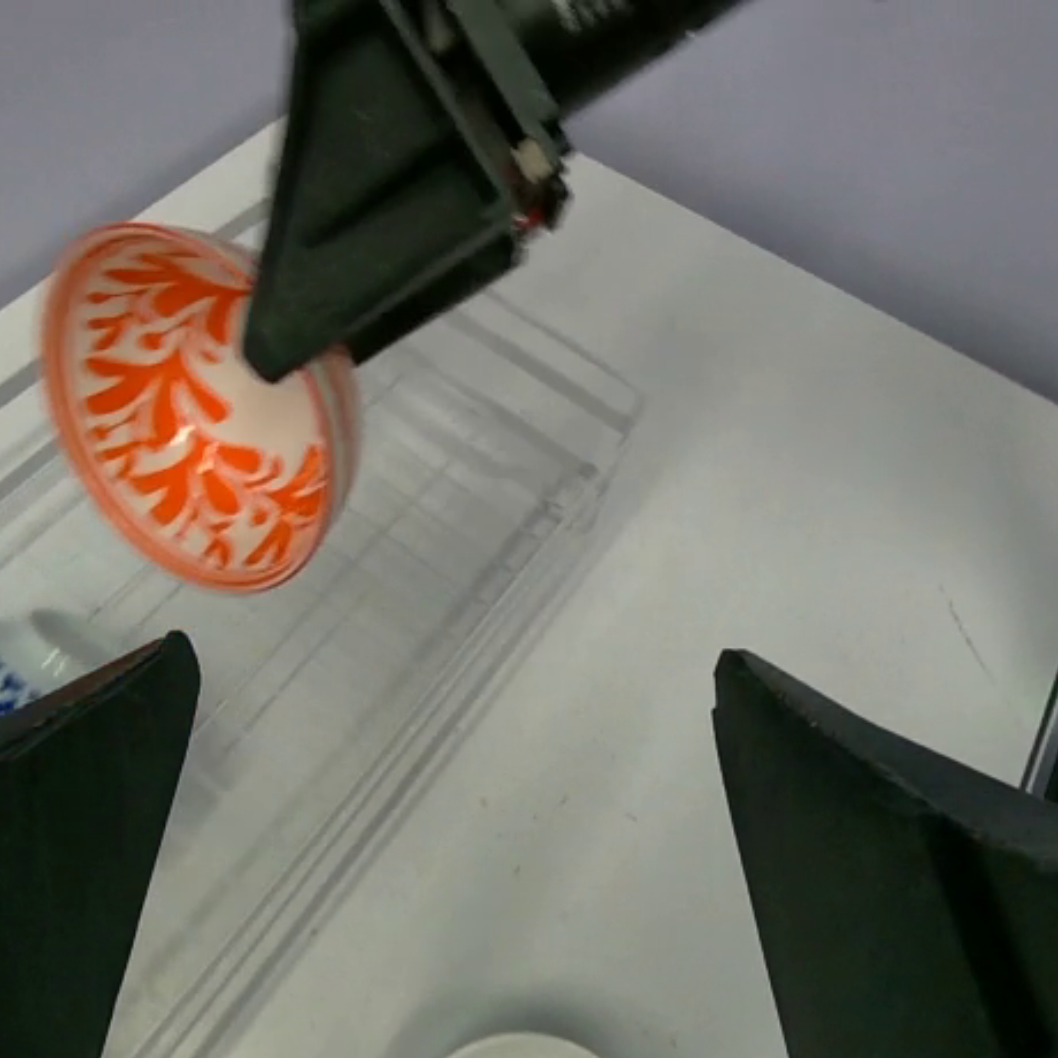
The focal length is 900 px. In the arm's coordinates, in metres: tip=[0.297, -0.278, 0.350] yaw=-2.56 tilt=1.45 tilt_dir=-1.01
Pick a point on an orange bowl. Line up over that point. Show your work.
Orange bowl: pixel (219, 470)
Going straight down, the gripper lands at: (396, 965)
Error right in the image ≈ -0.071 m
Error up in the image ≈ 0.116 m
Image right, in the arm's axes = (cos(yaw), sin(yaw)) = (cos(-2.56), sin(-2.56)) = (-0.836, -0.549)
Image up, in the arm's axes = (-sin(yaw), cos(yaw)) = (0.549, -0.836)
Move = error right × image right + error up × image up = -0.071 × (-0.836, -0.549) + 0.116 × (0.549, -0.836) = (0.123, -0.058) m
Goal = tip + move = (0.297, -0.278) + (0.123, -0.058) = (0.420, -0.336) m
Distance to move = √(0.123² + (-0.058)²) = 0.136 m
Lined up already (within 0.02 m)? 0.136 ≥ 0.02, so no
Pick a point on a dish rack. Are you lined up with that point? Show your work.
Dish rack: pixel (346, 677)
Going straight down, the gripper lands at: (396, 965)
Error right in the image ≈ -0.037 m
Error up in the image ≈ 0.146 m
Image right, in the arm's axes = (cos(yaw), sin(yaw)) = (cos(-2.56), sin(-2.56)) = (-0.836, -0.549)
Image up, in the arm's axes = (-sin(yaw), cos(yaw)) = (0.549, -0.836)
Move = error right × image right + error up × image up = -0.037 × (-0.836, -0.549) + 0.146 × (0.549, -0.836) = (0.111, -0.102) m
Goal = tip + move = (0.297, -0.278) + (0.111, -0.102) = (0.408, -0.380) m
Distance to move = √(0.111² + (-0.102)²) = 0.151 m
Lined up (within 0.02 m)? 0.151 ≥ 0.02, so no
